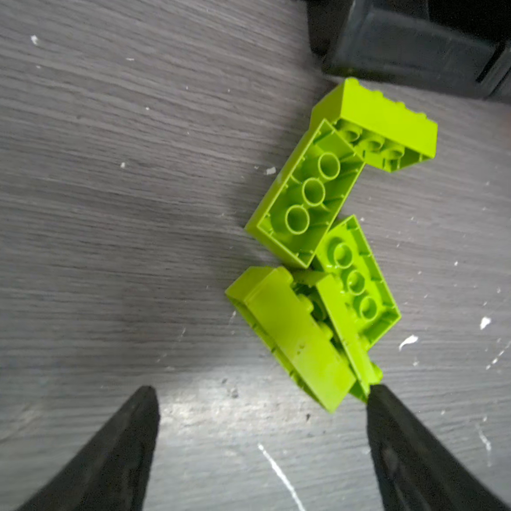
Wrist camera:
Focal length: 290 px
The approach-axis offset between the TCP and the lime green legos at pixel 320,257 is 7 cm.
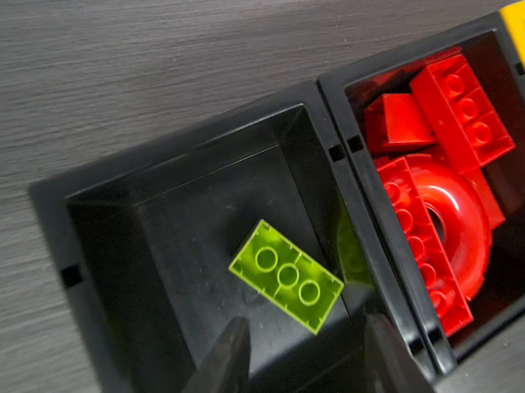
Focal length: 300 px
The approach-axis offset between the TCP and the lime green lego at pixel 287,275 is 7 cm.
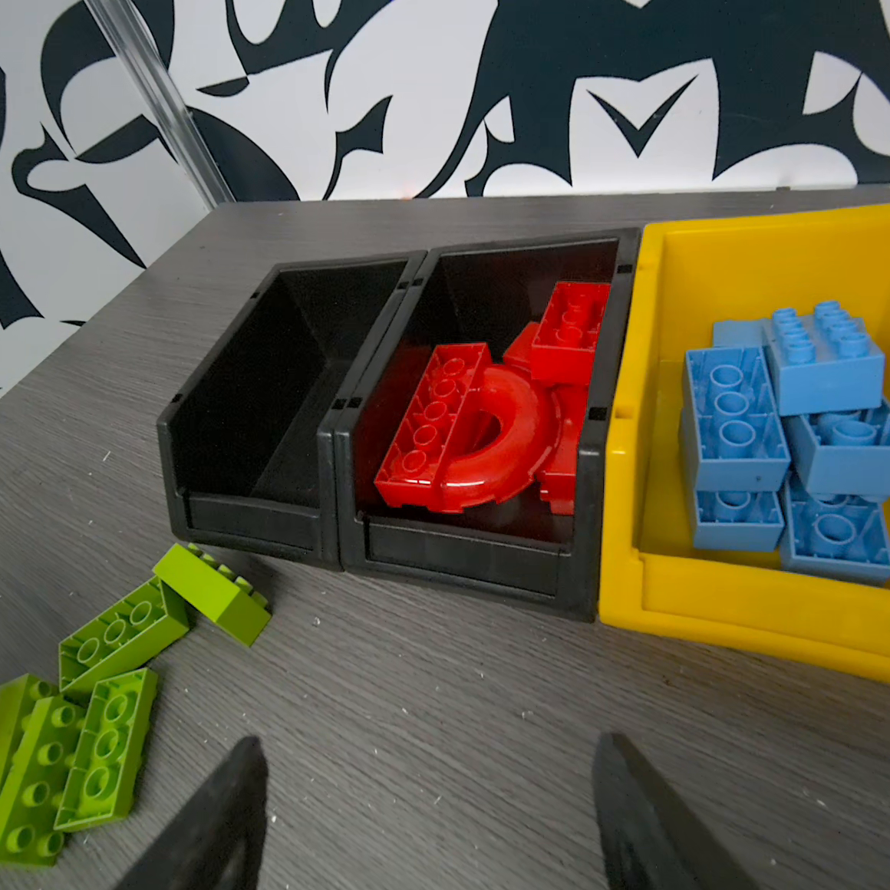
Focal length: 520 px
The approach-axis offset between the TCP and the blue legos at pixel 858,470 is 10 cm.
